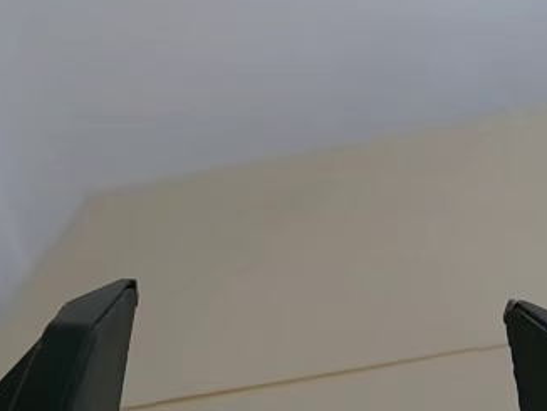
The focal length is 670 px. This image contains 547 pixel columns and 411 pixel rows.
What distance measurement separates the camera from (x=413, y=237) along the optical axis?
24.51 inches

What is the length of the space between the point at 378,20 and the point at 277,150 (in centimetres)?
20.9

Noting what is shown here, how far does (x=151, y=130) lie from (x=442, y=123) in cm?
39.3

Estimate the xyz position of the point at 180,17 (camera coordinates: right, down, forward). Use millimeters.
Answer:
(-120, -239, 881)

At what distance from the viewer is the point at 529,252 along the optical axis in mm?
550

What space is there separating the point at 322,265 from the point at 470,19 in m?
0.439

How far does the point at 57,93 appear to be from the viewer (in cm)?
91.6

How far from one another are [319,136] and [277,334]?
0.457 m

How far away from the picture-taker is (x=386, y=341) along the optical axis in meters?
0.469

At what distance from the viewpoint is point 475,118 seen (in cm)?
90.2

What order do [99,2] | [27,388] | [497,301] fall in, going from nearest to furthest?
[27,388] → [497,301] → [99,2]

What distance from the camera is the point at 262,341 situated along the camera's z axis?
504mm

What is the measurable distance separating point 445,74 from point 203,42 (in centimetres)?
31.6

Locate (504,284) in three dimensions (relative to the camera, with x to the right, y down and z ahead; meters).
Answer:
(0.177, 0.061, 0.509)

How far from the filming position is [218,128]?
36.22 inches

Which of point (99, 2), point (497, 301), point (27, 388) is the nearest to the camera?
point (27, 388)

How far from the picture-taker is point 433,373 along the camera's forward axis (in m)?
0.424

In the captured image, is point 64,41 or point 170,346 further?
point 64,41

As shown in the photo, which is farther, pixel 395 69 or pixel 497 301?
pixel 395 69

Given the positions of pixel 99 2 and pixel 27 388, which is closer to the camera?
pixel 27 388

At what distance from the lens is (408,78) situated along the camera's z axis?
89.1 cm

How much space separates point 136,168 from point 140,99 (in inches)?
3.77

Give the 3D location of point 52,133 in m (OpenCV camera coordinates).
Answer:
(-0.306, -0.099, 0.932)
